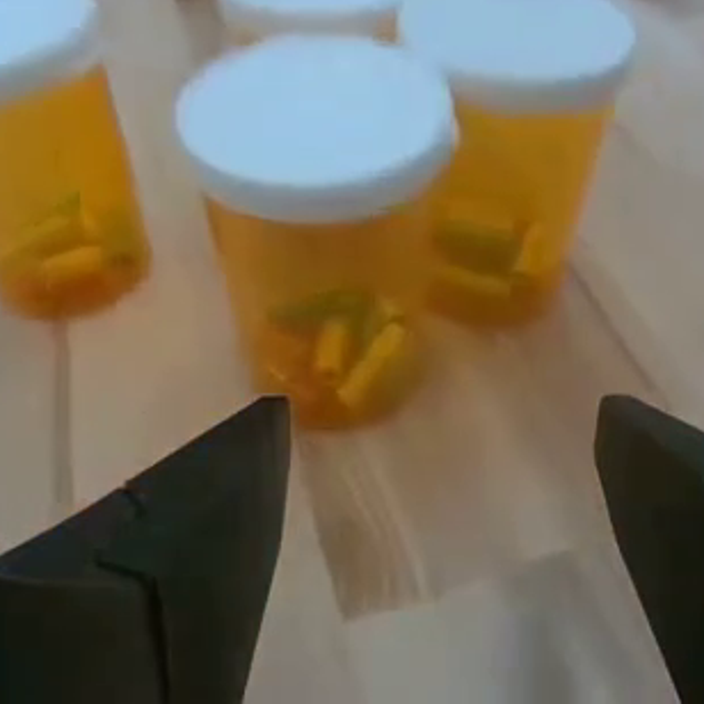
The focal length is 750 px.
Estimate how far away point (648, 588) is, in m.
0.092
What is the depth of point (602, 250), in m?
0.192
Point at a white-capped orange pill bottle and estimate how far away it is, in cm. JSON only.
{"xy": [314, 117], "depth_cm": 11.7}
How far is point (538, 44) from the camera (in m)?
0.133
